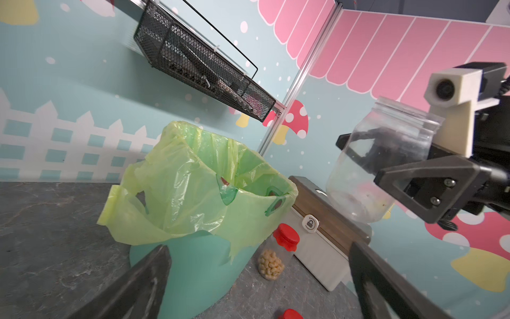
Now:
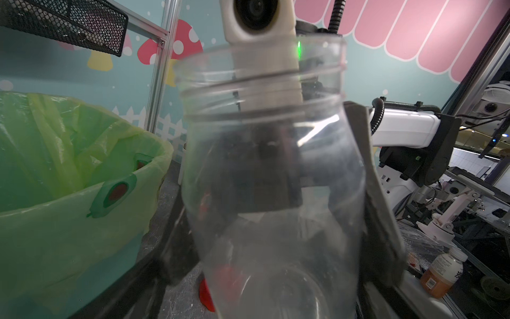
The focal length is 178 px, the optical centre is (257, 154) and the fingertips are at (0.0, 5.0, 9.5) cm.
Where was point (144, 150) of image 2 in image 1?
[276, 185]
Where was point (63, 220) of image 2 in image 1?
[260, 209]
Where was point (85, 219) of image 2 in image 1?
[263, 213]
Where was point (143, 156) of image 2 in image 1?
[275, 189]
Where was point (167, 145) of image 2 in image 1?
[293, 186]
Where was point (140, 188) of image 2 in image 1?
[282, 208]
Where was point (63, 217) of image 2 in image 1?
[261, 207]
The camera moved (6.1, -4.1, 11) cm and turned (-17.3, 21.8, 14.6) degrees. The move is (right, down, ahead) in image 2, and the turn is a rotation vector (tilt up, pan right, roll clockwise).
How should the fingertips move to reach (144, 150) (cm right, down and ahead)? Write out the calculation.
Same point in image 1: (276, 185)
Lens distortion: small
Corrected for the turn = (276, 185) rotated by (17.3, -21.8, -14.6) degrees = (208, 134)
Shift in x = 208 - 144 = 64 px
Pixels from centre = 208 - 257 = -49 px
Depth = (focal length × move right - pixels from centre × move ahead) / shift = (178 × 6.1 - (-49) × 11) / 64 = (1085.8 - (-539)) / 64 = 1624.8 / 64 = 25.4 cm
Right of the camera = (x - centre x) × depth / focal length = (144 - 257) × 25.4 / 178 = -16.1 cm
Down from the camera = (y - centre y) × depth / focal length = (150 - 154) × 25.4 / 178 = -0.6 cm
Offset = (right, down, depth) - fingertips = (-16.1, -0.6, 25.4) - (0.0, 5.0, 9.5) = (-16.1, -5.6, 15.9) cm
If I closed now, would that point be between the fingertips? no
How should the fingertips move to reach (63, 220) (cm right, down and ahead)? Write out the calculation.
Same point in image 1: (260, 209)
Lens distortion: small
Corrected for the turn = (260, 209) rotated by (17.3, -21.8, -14.6) degrees = (199, 161)
Shift in x = 199 - 63 = 136 px
Pixels from centre = 199 - 257 = -58 px
Depth = (focal length × move right - pixels from centre × move ahead) / shift = (178 × 6.1 - (-58) × 11) / 136 = (1085.8 - (-638)) / 136 = 1723.8 / 136 = 12.7 cm
Right of the camera ≈ -13.9 cm
Down from the camera ≈ 4.4 cm
Offset = (right, down, depth) - fingertips = (-13.9, 4.4, 12.7) - (0.0, 5.0, 9.5) = (-13.9, -0.6, 3.2) cm
If I closed now, would that point be between the fingertips? no
